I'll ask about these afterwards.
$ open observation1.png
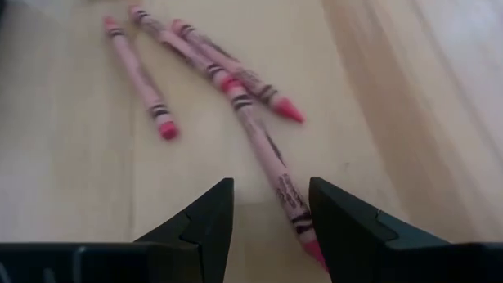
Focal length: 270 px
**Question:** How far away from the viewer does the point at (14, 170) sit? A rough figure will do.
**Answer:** Around 13 cm

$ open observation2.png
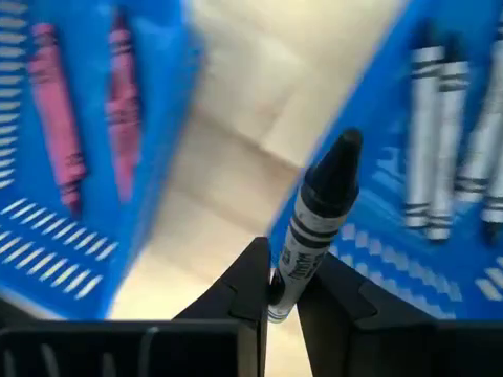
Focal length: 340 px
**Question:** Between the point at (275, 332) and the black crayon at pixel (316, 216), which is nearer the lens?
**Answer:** The black crayon at pixel (316, 216)

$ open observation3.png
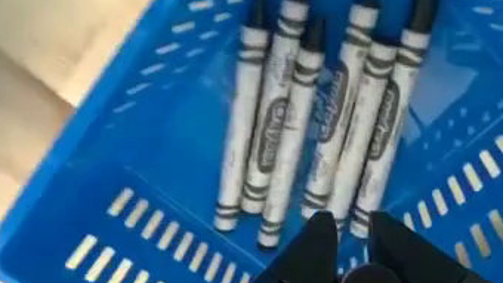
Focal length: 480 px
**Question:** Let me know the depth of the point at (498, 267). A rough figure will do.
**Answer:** Around 12 cm

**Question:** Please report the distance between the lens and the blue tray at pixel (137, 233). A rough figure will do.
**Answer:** Around 17 cm

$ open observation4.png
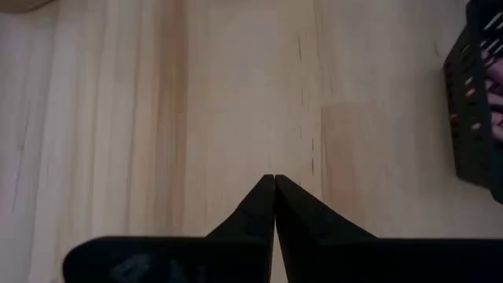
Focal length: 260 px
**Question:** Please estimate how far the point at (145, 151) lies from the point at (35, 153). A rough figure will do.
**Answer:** Around 11 cm

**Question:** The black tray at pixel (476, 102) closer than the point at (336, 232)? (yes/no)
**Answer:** No

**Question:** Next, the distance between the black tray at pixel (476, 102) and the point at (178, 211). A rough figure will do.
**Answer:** Around 21 cm

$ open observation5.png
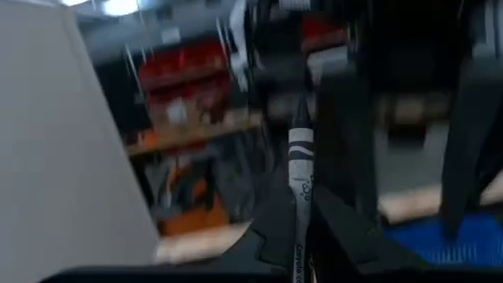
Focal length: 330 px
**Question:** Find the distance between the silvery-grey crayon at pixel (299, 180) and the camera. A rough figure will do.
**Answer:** Around 10 cm

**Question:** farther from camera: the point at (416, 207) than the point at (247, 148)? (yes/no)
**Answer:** No

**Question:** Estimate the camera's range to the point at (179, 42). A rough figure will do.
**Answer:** Around 394 cm

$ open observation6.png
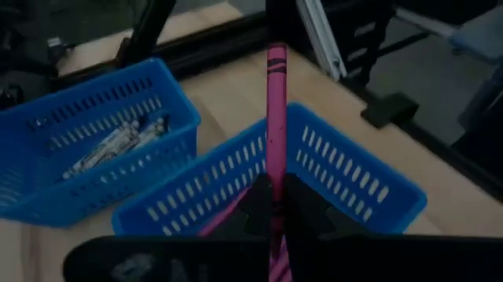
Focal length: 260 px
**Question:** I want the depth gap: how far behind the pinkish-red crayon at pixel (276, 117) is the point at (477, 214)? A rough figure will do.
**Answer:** Around 9 cm

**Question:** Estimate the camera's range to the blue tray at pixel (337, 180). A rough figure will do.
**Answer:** Around 19 cm

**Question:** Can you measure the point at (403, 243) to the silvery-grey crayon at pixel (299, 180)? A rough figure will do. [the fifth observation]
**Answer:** Around 41 cm

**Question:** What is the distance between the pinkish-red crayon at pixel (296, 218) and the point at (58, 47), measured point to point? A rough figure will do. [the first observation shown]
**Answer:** Around 17 cm

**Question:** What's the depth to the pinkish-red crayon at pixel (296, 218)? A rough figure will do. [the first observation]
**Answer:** Around 11 cm

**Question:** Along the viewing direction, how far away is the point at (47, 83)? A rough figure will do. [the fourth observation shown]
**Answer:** Around 25 cm

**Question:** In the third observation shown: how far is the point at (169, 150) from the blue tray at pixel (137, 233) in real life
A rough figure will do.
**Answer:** Around 3 cm

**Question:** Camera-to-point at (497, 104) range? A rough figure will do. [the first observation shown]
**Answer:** Around 13 cm

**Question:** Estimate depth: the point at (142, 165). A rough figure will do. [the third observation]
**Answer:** Around 18 cm

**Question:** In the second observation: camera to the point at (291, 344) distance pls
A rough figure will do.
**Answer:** Around 20 cm

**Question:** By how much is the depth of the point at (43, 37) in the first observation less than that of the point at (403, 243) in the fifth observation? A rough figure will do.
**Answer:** 28 cm

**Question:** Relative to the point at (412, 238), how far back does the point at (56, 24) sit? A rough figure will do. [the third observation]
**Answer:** Around 8 cm

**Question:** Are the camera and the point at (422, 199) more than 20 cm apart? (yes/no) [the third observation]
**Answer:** No

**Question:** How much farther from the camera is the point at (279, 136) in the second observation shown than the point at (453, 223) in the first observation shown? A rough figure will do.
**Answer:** 6 cm

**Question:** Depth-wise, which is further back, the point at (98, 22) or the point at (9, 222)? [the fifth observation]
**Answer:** The point at (98, 22)

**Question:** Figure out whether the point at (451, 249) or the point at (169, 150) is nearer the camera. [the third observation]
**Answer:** The point at (451, 249)

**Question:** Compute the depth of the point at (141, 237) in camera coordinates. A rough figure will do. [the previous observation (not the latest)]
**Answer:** Around 32 cm

